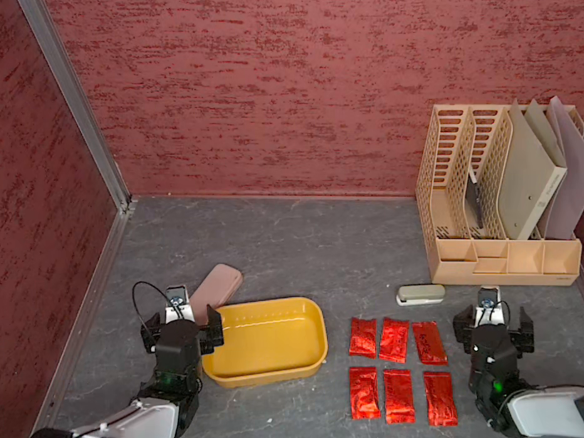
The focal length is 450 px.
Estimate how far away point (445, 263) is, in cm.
100.3
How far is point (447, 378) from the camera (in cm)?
91.7
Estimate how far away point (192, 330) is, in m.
0.708
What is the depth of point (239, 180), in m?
1.234
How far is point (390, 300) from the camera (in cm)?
103.6
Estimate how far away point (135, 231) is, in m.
1.162
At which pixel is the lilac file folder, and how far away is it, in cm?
(567, 213), 102.8 cm
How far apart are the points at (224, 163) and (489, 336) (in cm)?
77.8
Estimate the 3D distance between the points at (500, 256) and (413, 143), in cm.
34.6
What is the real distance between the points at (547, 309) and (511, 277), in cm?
10.7
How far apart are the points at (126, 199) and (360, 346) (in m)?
0.770
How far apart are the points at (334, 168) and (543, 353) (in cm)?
65.3
